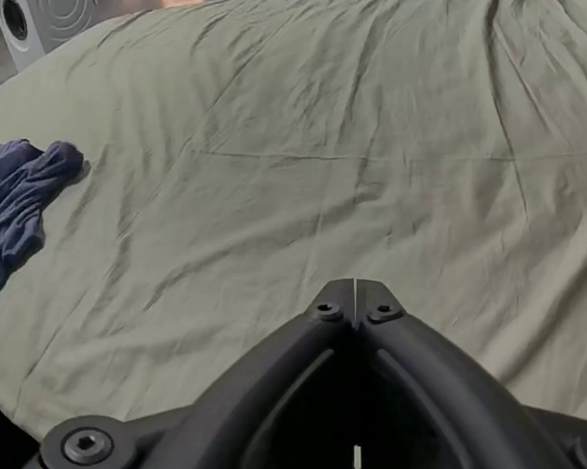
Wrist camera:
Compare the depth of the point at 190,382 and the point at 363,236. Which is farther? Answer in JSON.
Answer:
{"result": "point at 363,236"}
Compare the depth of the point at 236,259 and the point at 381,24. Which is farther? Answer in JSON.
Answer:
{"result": "point at 381,24"}
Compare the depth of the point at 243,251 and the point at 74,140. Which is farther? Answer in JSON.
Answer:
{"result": "point at 74,140"}
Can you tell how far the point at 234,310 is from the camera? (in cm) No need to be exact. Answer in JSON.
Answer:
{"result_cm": 33}
